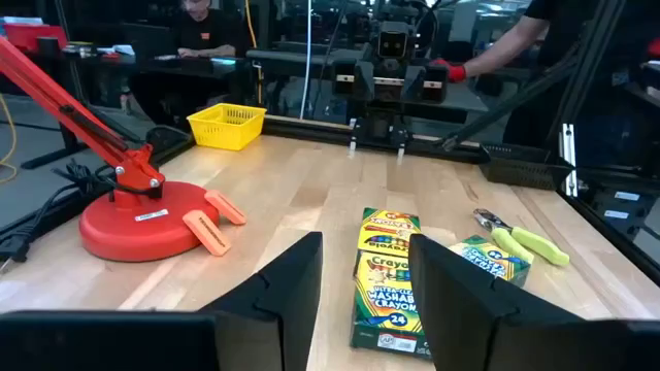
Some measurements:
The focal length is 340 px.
### Does the box seen at (507, 267) lie on the left-hand or right-hand side of the gripper?
The box seen at (507, 267)? right.

### Does the orange eraser seen at (198, 222) lie on the left-hand or right-hand side of the gripper?
The orange eraser seen at (198, 222)? left.

### To aim the TCP right at the box seen at (507, 267), is that up or down in the image?
Down from the camera's view.

### How far does the hand need to go straight ahead to be even with the orange eraser seen at (198, 222)? [centimetres]
It's 23.4 cm.

### How far ahead of the fingertips is the box seen at (507, 267), measured along the gripper's pointing direction? [centimetres]
21.6 cm or so.

